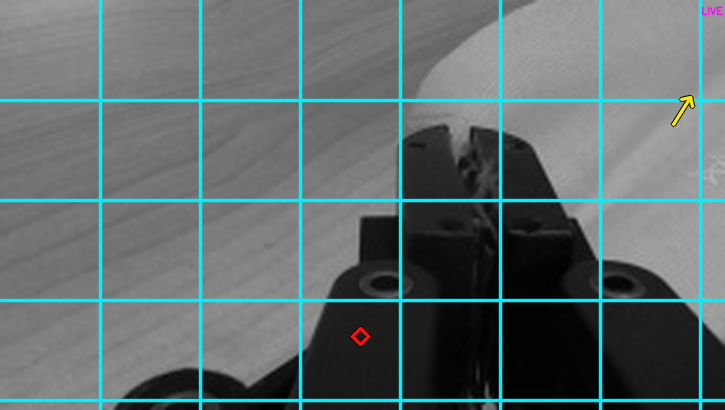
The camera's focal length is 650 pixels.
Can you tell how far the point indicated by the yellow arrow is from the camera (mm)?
roughly 137 mm
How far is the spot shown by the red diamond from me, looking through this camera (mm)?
roughly 66 mm
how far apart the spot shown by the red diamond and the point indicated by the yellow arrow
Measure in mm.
roughly 107 mm
